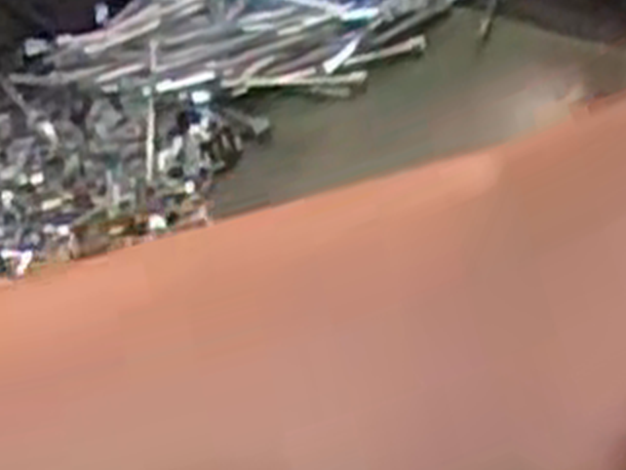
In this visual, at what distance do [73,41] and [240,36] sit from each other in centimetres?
7.2

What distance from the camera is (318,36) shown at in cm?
62.4

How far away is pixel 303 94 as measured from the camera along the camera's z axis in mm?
601

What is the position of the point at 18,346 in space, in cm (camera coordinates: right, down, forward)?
(-6.2, 2.3, 30.4)

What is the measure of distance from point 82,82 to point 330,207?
0.853 ft

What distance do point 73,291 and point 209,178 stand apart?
243 mm

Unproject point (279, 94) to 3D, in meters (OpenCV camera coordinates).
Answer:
(-0.014, -0.058, 0.598)

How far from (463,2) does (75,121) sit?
191 mm

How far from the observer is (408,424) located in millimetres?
341

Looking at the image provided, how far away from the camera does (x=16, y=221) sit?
531 mm

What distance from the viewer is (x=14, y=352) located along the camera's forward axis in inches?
11.76

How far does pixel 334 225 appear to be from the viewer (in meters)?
0.36

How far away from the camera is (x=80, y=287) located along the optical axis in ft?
1.05

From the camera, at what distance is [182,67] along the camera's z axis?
1.953ft

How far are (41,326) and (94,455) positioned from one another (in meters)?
0.03

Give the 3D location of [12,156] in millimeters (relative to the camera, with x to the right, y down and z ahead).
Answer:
(-119, -31, 566)

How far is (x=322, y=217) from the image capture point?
36.0 centimetres
